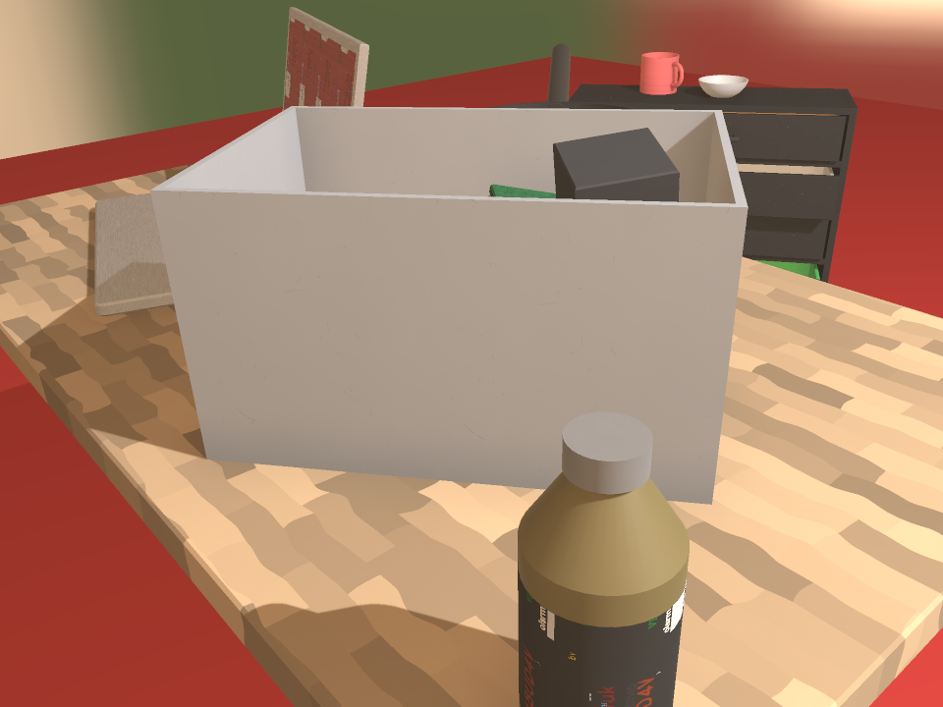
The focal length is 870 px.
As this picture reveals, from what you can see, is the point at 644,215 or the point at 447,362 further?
the point at 447,362

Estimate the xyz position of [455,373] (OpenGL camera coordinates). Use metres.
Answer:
(-0.009, -0.011, -0.470)

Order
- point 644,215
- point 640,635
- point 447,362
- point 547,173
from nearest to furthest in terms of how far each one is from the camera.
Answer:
point 640,635, point 644,215, point 447,362, point 547,173

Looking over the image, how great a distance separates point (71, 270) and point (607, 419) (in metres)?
0.676

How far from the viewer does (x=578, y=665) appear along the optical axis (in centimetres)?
30.2

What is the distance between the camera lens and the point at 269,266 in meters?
0.461

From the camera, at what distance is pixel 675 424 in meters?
0.459

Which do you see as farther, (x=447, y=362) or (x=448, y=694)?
(x=447, y=362)

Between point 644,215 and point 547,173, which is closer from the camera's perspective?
point 644,215

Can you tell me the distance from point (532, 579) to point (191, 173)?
0.311m

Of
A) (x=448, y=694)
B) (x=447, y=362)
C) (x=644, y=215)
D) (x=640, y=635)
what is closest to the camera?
(x=640, y=635)

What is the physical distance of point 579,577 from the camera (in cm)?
28.7

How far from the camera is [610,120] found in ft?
1.914

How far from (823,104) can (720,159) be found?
1722 mm

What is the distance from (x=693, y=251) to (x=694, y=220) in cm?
1.6

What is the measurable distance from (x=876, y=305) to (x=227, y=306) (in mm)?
506

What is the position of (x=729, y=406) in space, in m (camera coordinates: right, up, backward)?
(0.168, -0.034, -0.568)

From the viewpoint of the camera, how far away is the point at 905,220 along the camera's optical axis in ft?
10.221

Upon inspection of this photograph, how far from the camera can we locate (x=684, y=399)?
1.480ft

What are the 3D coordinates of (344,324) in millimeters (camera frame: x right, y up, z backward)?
(-69, 16, -469)

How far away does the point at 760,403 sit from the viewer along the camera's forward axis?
1.870 ft

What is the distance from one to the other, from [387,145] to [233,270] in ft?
0.651

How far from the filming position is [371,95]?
17.612 ft
